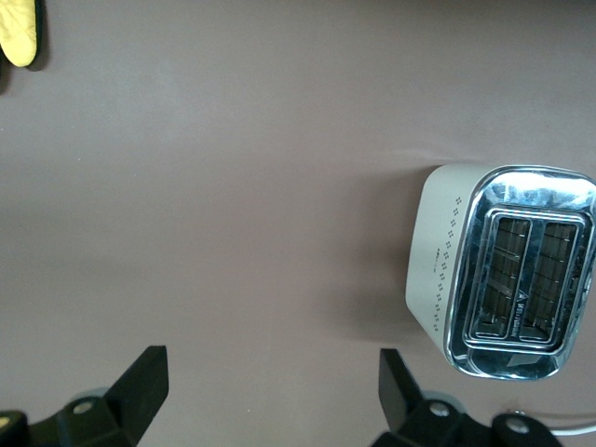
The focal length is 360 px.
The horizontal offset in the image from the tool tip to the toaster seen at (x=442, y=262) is 18.5 cm right.
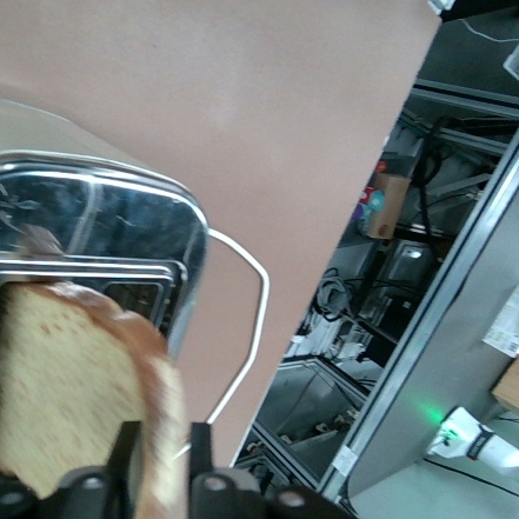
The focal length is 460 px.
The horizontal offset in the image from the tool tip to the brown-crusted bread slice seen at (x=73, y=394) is 4.2 cm left.
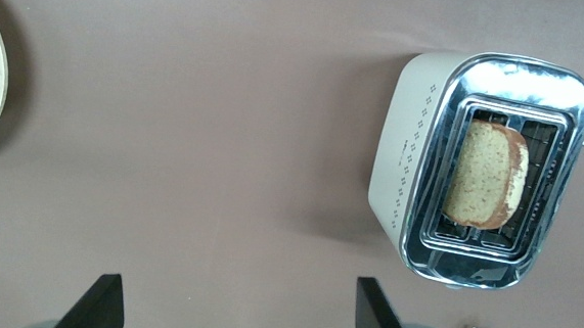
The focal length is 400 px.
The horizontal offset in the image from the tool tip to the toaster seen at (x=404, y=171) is 16.6 cm right.
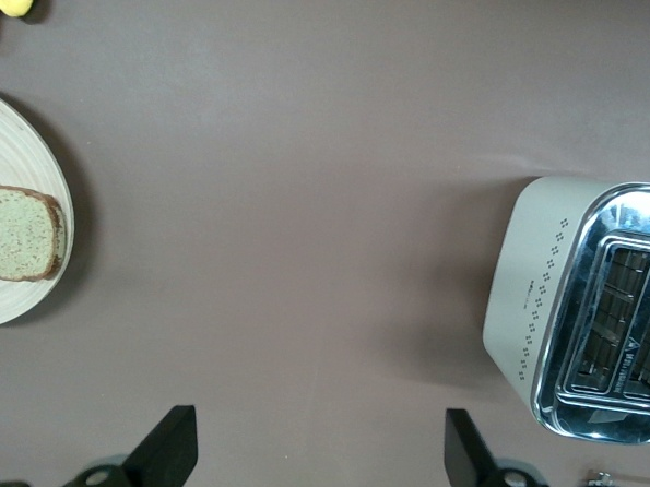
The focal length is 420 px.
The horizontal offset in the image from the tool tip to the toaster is 25.2 cm right.
